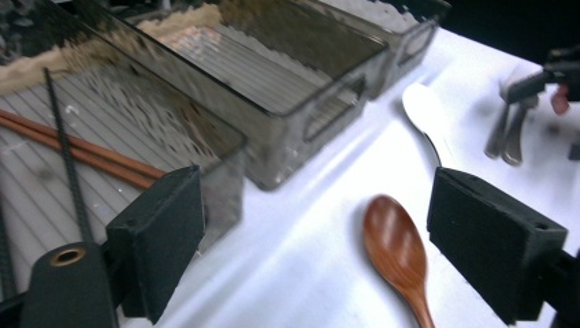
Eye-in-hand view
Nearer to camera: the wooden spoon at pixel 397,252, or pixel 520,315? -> pixel 520,315
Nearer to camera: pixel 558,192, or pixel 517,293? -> pixel 517,293
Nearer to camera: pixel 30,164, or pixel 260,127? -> pixel 260,127
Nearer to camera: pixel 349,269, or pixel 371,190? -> pixel 349,269
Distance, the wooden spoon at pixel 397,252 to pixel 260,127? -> approximately 4.8in
